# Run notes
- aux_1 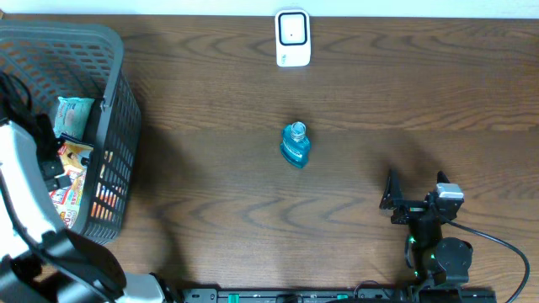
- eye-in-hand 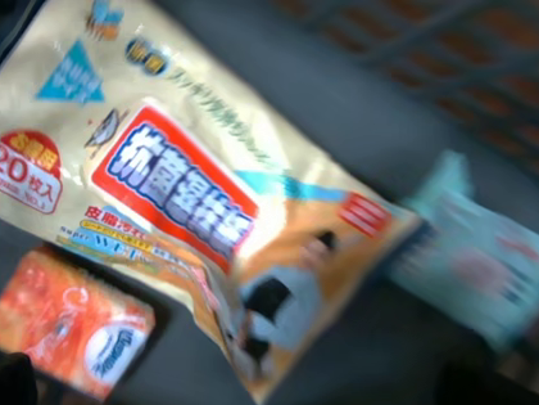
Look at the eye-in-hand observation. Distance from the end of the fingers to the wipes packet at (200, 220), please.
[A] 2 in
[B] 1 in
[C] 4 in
[C] 4 in
